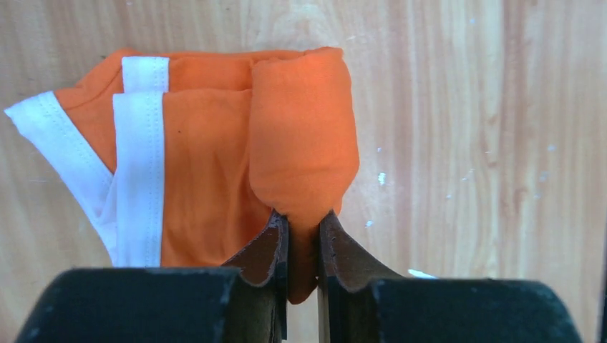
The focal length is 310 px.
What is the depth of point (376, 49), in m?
0.153
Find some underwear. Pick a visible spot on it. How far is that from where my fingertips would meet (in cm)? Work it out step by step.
Where the fingertips would meet: pixel (306, 210), depth ≈ 14.9 cm
Underwear: pixel (190, 139), depth ≈ 13.7 cm
Forward = object depth - fingertip depth = 13.7 - 14.9 = -1.2 cm
Right of the fingertips ≈ -5.1 cm
Down from the fingertips ≈ -3.3 cm
Straight-line distance = √(forward² + right² + down²) = √((-1.2)² + (-5.1)² + (-3.3)²) = 6.2 cm
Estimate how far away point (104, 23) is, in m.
0.141
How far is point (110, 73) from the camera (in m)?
0.136
